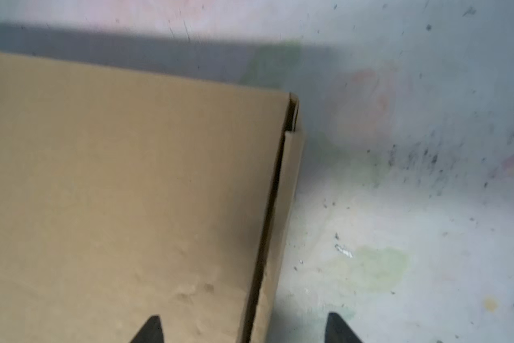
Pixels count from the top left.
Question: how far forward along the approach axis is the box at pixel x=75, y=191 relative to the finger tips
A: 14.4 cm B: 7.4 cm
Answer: B: 7.4 cm

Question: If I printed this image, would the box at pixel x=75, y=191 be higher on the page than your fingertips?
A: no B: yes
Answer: B: yes

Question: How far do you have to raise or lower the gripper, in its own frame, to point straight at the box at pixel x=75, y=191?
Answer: Up 0.8 cm.

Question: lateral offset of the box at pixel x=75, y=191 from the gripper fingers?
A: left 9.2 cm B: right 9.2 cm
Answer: A: left 9.2 cm

